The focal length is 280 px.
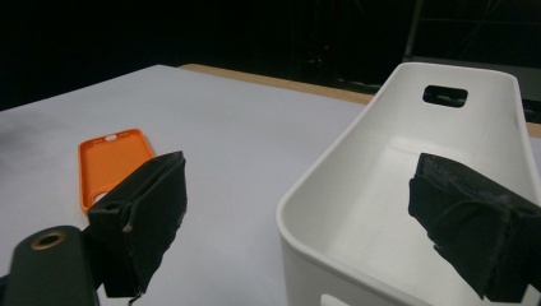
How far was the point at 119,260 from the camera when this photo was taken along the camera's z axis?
62mm

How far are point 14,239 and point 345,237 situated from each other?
0.27m

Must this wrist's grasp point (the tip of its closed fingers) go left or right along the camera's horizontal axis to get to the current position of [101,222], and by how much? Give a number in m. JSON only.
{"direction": "left", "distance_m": 0.045}

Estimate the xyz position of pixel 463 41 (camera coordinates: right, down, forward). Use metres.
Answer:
(1.053, -0.604, 1.494)

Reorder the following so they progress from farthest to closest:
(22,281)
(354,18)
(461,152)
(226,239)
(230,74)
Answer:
(354,18), (230,74), (461,152), (226,239), (22,281)

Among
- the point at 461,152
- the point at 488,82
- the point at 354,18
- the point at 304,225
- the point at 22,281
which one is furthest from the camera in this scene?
the point at 354,18

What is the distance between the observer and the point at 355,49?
5.678 feet

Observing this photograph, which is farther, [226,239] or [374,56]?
[374,56]

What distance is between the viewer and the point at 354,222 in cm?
23.3

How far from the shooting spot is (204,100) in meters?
0.47

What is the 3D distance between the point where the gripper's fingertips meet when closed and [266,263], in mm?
118

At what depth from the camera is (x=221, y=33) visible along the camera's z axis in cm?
149.6

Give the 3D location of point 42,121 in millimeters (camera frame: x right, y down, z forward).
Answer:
(-349, -47, 422)

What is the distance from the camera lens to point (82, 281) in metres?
0.05

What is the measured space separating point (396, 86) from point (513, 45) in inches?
66.38

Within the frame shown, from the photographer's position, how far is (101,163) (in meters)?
0.32

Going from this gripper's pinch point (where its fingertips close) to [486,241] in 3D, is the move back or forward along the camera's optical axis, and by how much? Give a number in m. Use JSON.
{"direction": "back", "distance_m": 0.047}

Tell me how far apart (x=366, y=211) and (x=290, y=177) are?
0.08 m

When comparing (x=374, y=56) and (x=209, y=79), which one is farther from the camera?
(x=374, y=56)

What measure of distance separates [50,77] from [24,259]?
39.67 inches

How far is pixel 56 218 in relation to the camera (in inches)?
9.79

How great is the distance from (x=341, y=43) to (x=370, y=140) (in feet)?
5.66

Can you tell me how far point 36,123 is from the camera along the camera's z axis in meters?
0.42

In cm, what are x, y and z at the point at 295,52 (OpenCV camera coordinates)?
(14.8, -58.3, 162.2)

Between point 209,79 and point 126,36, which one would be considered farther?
point 126,36

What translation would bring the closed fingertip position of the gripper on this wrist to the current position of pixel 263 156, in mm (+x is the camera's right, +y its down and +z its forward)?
(-16, -2, 211)

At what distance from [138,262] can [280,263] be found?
154mm
